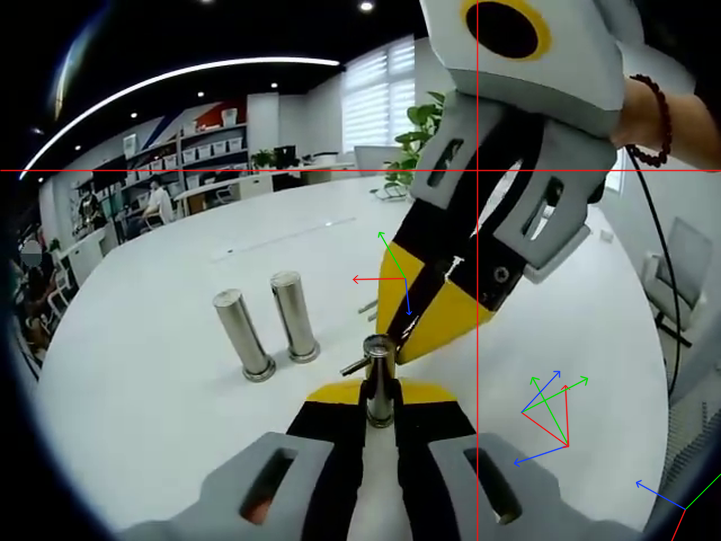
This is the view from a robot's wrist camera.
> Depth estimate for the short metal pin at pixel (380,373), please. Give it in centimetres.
approximately 9.7 cm
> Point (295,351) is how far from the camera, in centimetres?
approximately 15.8 cm
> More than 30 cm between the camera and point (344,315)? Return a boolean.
false
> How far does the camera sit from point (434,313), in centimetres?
approximately 8.9 cm
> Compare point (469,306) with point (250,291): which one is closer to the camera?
point (469,306)
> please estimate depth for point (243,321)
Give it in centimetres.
approximately 12.6 cm
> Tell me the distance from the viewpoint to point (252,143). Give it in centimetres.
approximately 424.8 cm
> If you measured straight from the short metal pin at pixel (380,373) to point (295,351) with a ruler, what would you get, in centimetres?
approximately 8.5 cm
